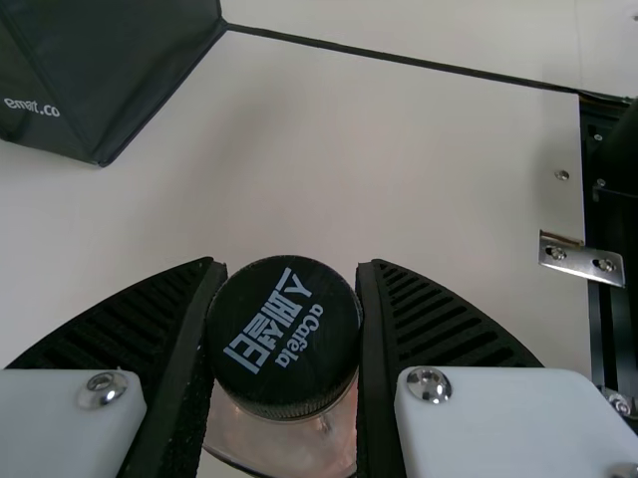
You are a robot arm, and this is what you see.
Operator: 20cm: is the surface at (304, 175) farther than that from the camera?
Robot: yes
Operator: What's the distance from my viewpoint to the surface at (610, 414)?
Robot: 6.2cm
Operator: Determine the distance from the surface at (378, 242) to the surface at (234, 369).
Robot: 26.7cm
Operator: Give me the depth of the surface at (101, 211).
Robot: 36.3cm
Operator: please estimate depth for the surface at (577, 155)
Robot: 40.9cm
